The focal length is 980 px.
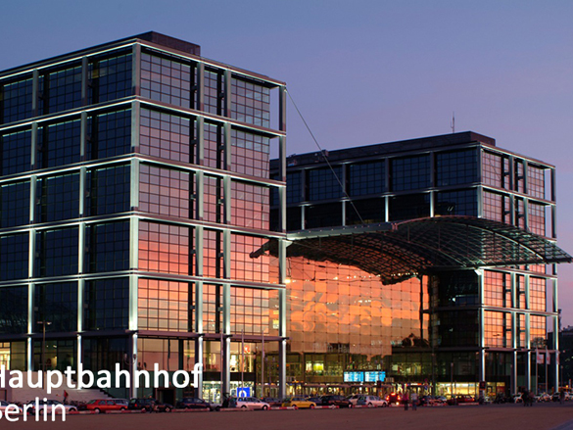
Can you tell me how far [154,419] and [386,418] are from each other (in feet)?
52.9

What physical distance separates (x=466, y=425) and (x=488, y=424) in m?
2.31

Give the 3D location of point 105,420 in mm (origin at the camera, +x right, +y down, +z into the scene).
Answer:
(-11880, 13501, 64256)

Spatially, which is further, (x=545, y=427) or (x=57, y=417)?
(x=57, y=417)

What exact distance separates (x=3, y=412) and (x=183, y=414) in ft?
46.9

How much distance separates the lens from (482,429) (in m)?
53.5

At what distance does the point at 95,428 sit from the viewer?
5289 cm

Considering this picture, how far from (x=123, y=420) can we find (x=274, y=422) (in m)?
10.4

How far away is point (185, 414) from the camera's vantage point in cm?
7852

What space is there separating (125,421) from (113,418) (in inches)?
243

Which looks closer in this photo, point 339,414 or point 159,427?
point 159,427

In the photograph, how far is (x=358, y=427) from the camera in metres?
55.2

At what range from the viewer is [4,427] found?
175ft

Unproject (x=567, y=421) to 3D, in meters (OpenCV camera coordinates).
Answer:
(18.21, 13.41, 63.64)

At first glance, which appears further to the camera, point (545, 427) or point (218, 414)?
point (218, 414)

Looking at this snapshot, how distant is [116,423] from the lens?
5908 centimetres

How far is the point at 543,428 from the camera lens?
54593 mm

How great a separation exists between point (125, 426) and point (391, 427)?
14898 millimetres

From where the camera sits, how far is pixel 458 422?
62109 millimetres

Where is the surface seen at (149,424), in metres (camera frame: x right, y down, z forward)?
(-8.06, 12.34, 57.65)

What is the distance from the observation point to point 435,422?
6188 centimetres
